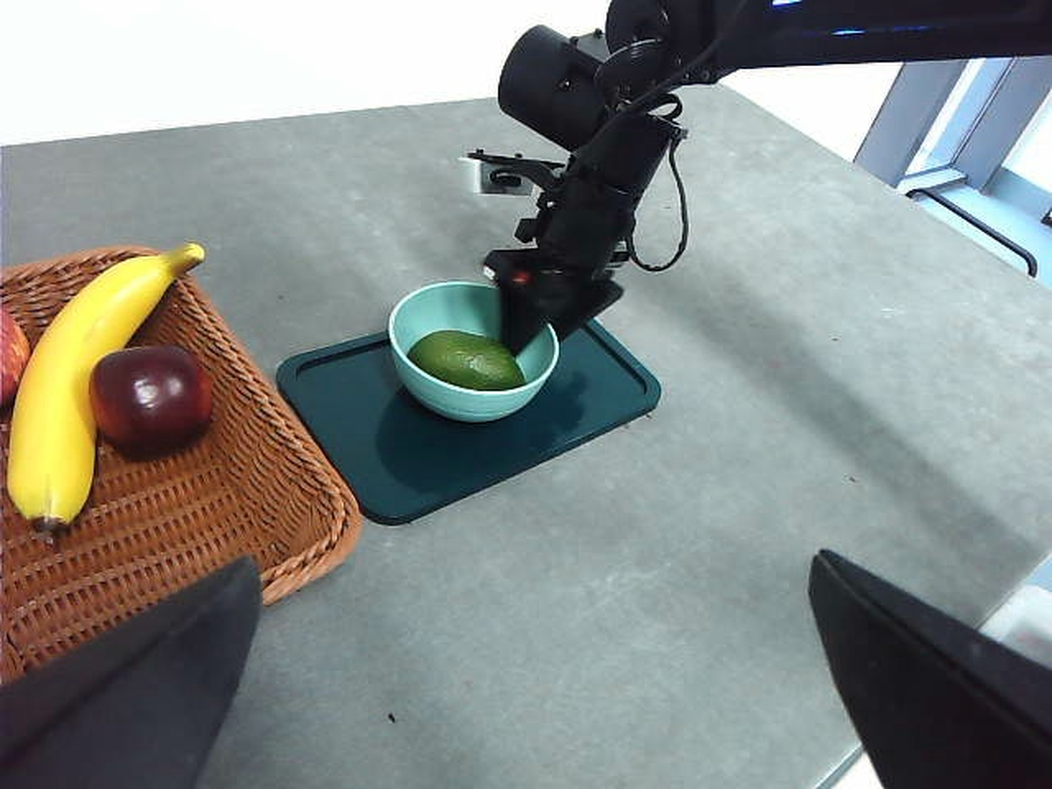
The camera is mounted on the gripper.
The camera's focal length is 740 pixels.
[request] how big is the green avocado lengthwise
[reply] 77 mm, roughly.
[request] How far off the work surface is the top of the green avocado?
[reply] Its top is 52 mm up.
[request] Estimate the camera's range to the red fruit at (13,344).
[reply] Roughly 434 mm.
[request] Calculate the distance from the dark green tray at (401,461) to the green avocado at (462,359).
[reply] Somewhere around 81 mm.
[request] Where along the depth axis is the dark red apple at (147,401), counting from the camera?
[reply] 420 mm.
